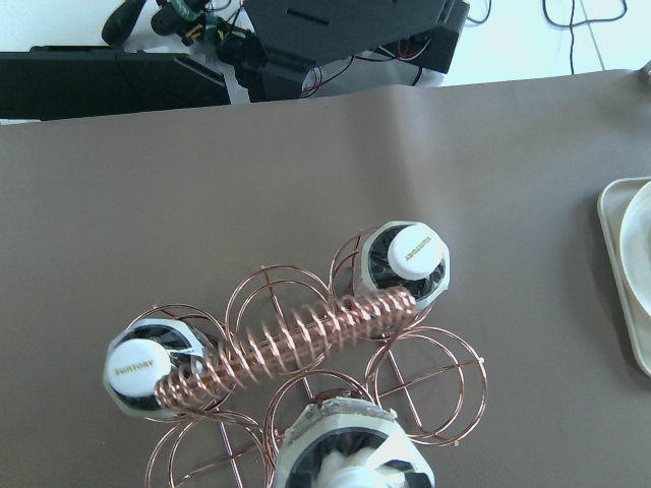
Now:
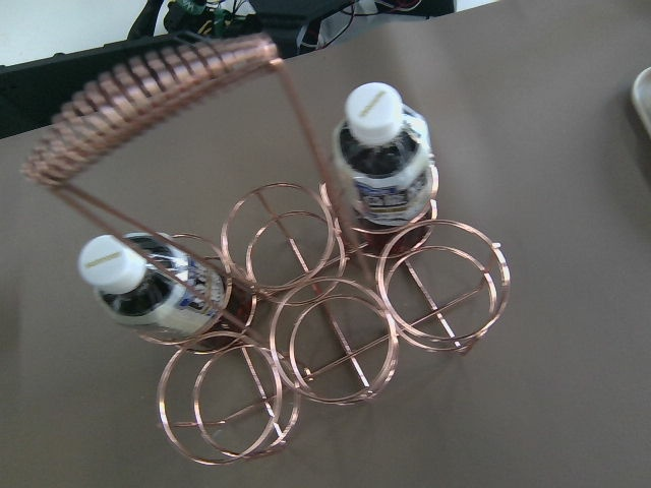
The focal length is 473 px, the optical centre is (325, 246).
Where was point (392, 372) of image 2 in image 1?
hidden
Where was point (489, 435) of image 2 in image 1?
out of view
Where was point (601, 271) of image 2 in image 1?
[556, 363]
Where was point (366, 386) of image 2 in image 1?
hidden
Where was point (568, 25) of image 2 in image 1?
[551, 122]
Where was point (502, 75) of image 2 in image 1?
[492, 161]
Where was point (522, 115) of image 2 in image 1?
[505, 204]
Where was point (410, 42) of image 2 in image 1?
[411, 108]
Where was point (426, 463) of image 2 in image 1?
out of view
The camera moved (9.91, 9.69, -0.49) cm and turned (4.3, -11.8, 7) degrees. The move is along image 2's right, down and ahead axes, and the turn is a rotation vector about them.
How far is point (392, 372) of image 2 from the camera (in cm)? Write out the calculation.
Match in image 1: hidden, so can't triangulate
Depth ≈ 42.1 cm
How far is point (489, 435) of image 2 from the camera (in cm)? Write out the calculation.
Match in image 1: out of view, so can't triangulate
Depth ≈ 39.3 cm
